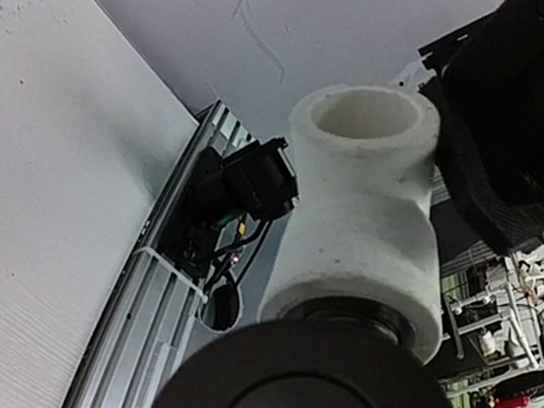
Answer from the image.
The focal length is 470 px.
### How far does the camera sit from point (521, 120), in cm? Number only.
13.6

### How far does the camera sit from point (100, 143), in cm? Number only.
51.9

### How far does the camera sit from point (367, 297), in cm? Number only.
8.1

### How far does the camera sit from point (181, 158), in cm? Number only.
63.1

### How far does the camera sit from point (182, 193), in cm? Number only.
58.1

